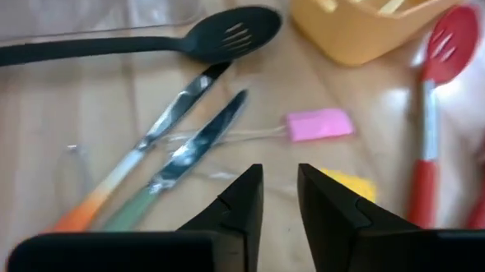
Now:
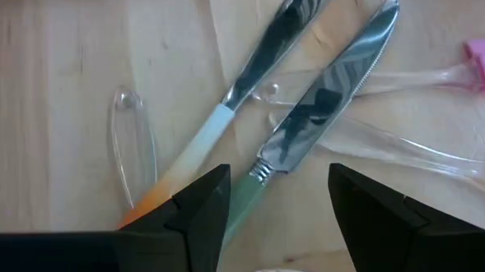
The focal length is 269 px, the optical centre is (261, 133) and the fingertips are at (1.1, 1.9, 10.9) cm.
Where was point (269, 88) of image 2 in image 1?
[166, 140]
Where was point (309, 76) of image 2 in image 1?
[192, 133]
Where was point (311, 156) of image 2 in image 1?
[187, 178]
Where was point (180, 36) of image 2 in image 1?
[114, 112]
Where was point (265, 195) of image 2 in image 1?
[153, 204]
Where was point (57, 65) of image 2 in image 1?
[28, 129]
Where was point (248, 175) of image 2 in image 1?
[145, 189]
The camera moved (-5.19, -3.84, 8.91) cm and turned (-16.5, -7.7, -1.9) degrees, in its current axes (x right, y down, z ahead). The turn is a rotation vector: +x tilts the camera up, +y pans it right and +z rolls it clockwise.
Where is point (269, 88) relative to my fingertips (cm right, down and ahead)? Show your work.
In image 1: (166, 140)
Lens distortion: small
Corrected for the turn = (166, 140) rotated by (16.5, 7.7, 1.9) degrees = (204, 59)
Parallax in x = 204 − 269 = -65 px
Pixels from centre = 204 − 261 = -57 px
Depth = (focal length × move right − pixels from centre × move ahead) ÷ parallax = (269 × (-5.19) − (-57) × 8.91) ÷ (-65) = (-1396.11 − (-507.87)) ÷ (-65) = -888.24 ÷ (-65) = 13.7 cm
Right of the camera = (x − centre x) × depth ÷ focal length = (269 − 261) × 13.7 ÷ 269 = 0.4 cm
Down from the camera = (y − centre y) × depth ÷ focal length = (88 − 133) × 13.7 ÷ 269 = -2.3 cm
Offset = (right, down, depth) − fingertips = (0.4, -2.3, 13.7) − (1.1, 1.9, 10.9) = (-0.7, -4.2, 2.8) cm
Between the fingers? no
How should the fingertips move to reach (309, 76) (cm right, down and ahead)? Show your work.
In image 1: (192, 133)
Lens distortion: small
Corrected for the turn = (192, 133) rotated by (16.5, 7.7, 1.9) degrees = (229, 52)
Parallax in x = 229 − 309 = -80 px
Pixels from centre = 229 − 261 = -32 px
Depth = (focal length × move right − pixels from centre × move ahead) ÷ parallax = (269 × (-5.19) − (-32) × 8.91) ÷ (-80) = (-1396.11 − (-285.12)) ÷ (-80) = -1110.99 ÷ (-80) = 13.9 cm
Right of the camera = (x − centre x) × depth ÷ focal length = (309 − 261) × 13.9 ÷ 269 = 2.5 cm
Down from the camera = (y − centre y) × depth ÷ focal length = (76 − 133) × 13.9 ÷ 269 = -2.9 cm
Offset = (right, down, depth) − fingertips = (2.5, -2.9, 13.9) − (1.1, 1.9, 10.9) = (1.4, -4.8, 3.0) cm
Between the fingers? no
